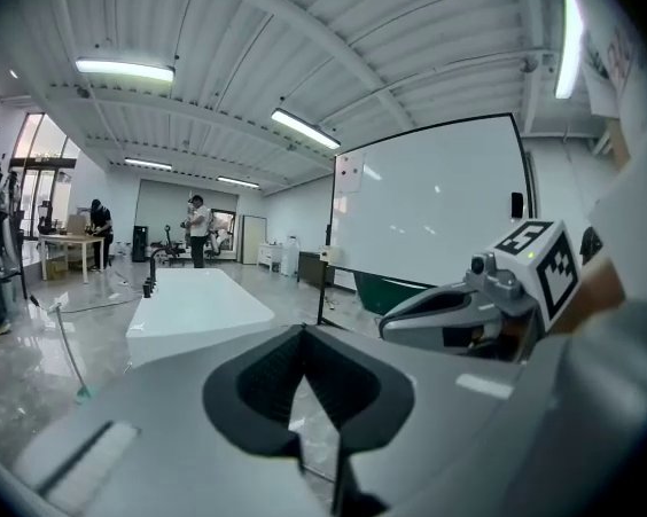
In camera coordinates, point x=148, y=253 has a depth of 346 cm.
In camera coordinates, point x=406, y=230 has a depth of 89 cm.
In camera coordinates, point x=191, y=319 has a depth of 68 cm.
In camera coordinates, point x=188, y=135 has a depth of 221 cm.
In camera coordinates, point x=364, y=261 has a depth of 107 cm.
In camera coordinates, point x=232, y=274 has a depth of 388 cm.
